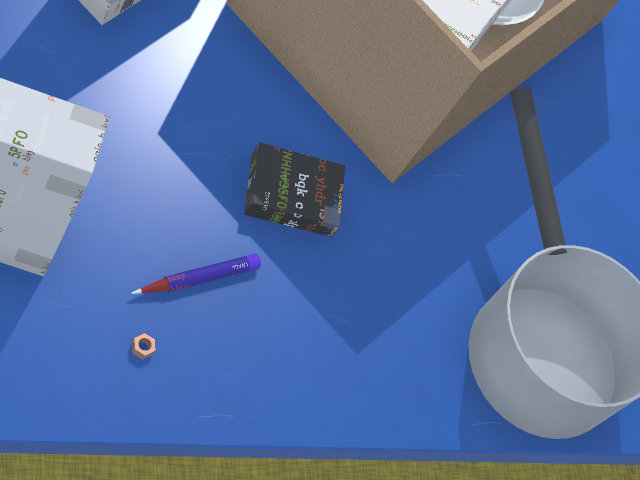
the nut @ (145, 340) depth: 1.55 m.
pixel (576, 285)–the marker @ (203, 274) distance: 0.39 m.
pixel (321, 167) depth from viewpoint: 1.67 m.
